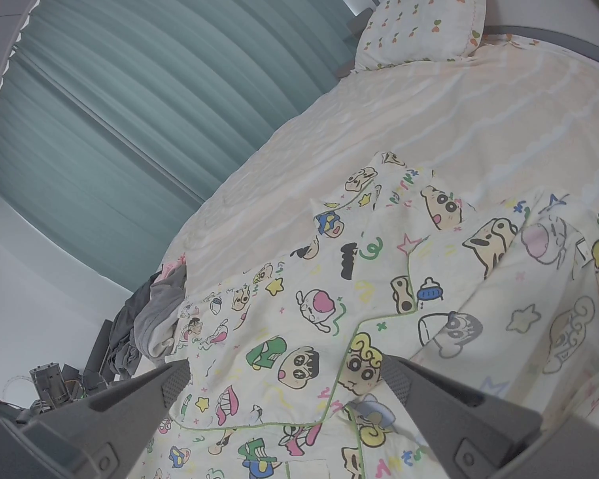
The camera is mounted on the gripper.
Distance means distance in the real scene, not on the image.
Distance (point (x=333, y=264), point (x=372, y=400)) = 13 cm
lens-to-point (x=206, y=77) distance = 103 cm
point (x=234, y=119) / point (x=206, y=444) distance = 153 cm
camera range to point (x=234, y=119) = 123 cm
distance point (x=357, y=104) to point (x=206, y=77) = 110 cm
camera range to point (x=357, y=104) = 52 cm
